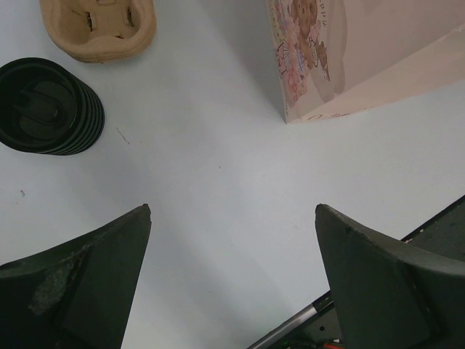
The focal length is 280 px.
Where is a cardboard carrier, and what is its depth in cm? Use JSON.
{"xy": [98, 30], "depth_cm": 31.8}
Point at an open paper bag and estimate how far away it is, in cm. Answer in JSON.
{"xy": [349, 59], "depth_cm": 16.8}
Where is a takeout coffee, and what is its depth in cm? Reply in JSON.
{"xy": [47, 105], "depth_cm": 28.3}
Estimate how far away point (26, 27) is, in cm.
33.2
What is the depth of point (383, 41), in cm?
13.6
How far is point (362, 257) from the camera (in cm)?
9.5
